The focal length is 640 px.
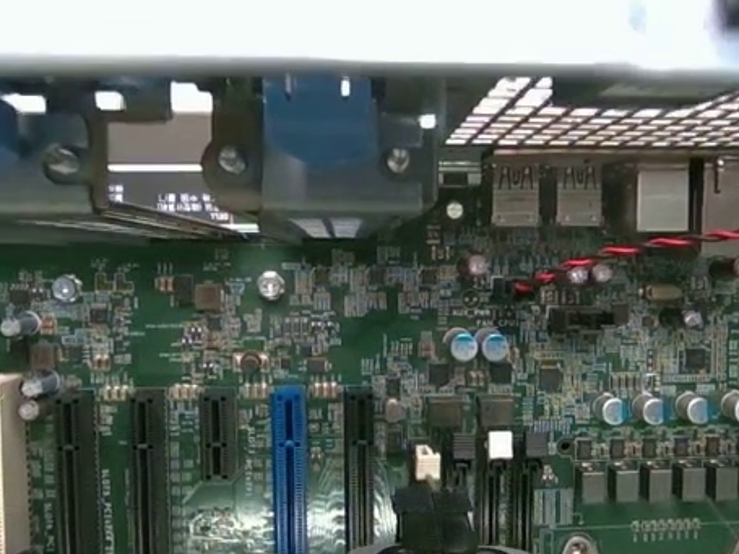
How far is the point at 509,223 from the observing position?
0.175 metres

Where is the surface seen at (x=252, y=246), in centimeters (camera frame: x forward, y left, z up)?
(18.9, 3.4, 0.9)

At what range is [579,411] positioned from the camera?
0.634ft

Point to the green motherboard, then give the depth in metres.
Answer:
[354,319], 0.190 metres

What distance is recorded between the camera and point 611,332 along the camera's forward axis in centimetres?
19.3

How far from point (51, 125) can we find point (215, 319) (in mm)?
116

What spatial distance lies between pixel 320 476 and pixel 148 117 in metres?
0.137

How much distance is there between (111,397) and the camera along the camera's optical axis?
188mm

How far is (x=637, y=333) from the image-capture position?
0.194 m

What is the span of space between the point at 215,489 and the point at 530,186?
127 millimetres

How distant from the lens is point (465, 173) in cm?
16.4

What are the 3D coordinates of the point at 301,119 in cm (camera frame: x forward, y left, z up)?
(6.9, 0.7, 1.7)

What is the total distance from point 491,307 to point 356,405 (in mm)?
50

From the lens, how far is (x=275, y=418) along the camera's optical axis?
182mm

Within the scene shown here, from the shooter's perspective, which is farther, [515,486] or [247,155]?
[515,486]

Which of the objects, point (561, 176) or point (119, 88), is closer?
point (119, 88)

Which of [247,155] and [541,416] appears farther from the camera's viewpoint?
[541,416]

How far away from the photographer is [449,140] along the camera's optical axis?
0.491 feet
